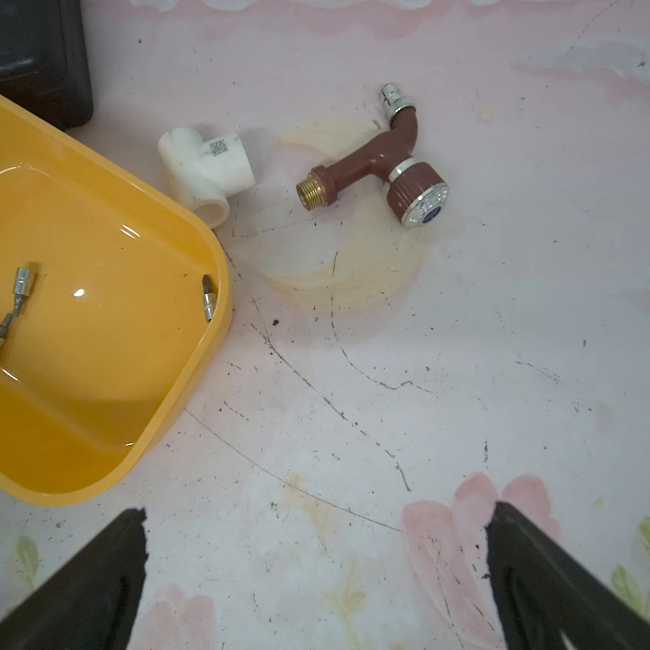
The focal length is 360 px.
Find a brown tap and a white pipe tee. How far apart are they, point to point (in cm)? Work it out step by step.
Brown tap: pixel (377, 162), depth ≈ 26.5 cm
White pipe tee: pixel (205, 162), depth ≈ 24.8 cm
Gap across the image ≈ 12.0 cm
Depth gap = 26.5 - 24.8 = 1.7 cm
Distance = √(gap across the image² + depth gap²) = √(12.0² + 1.7²) = 12.1 cm
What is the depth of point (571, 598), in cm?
6.6
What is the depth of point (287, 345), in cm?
26.2
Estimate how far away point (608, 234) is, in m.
0.279
